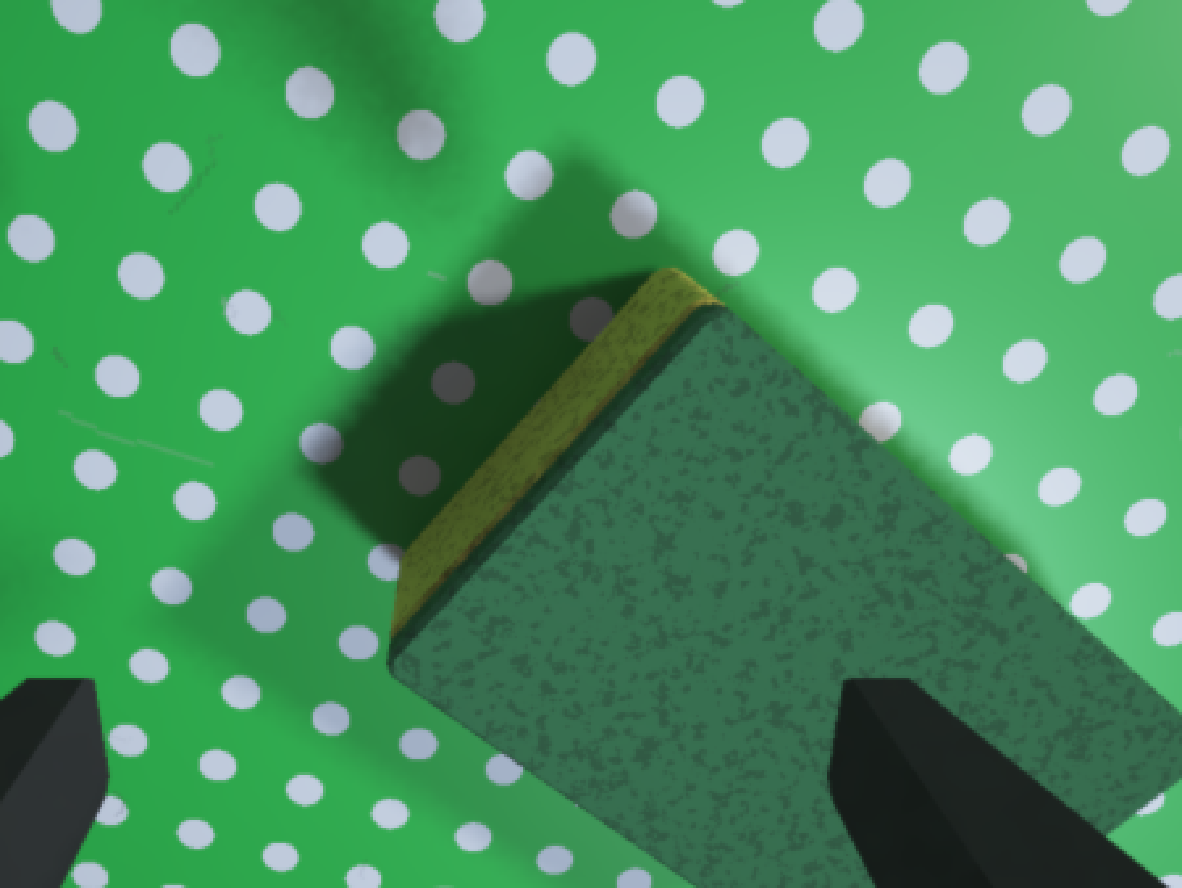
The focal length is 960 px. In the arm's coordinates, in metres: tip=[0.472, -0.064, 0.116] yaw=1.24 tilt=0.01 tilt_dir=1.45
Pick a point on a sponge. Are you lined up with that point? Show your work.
Sponge: at (734, 618)
Going straight down, the gripper lands at: (464, 431)
Offset right in the image: about 0.038 m
Offset up in the image: about -0.016 m
Image right, in the arm's axes = (cos(yaw), sin(yaw)) = (cos(1.24), sin(1.24)) = (0.325, 0.946)
Image up, in the arm's axes = (-sin(yaw), cos(yaw)) = (-0.946, 0.325)
Move = offset right * image right + offset up * image up = 0.038 * (0.325, 0.946) + (-0.016) * (-0.946, 0.325) = (0.027, 0.031) m
New position = tip + move = (0.472, -0.064) + (0.027, 0.031) = (0.499, -0.033) m
Length of the move = sqrt(0.027^2 + 0.031^2) = 0.041 m
Lined up (within 0.02 m)? 0.041 >= 0.02, so no
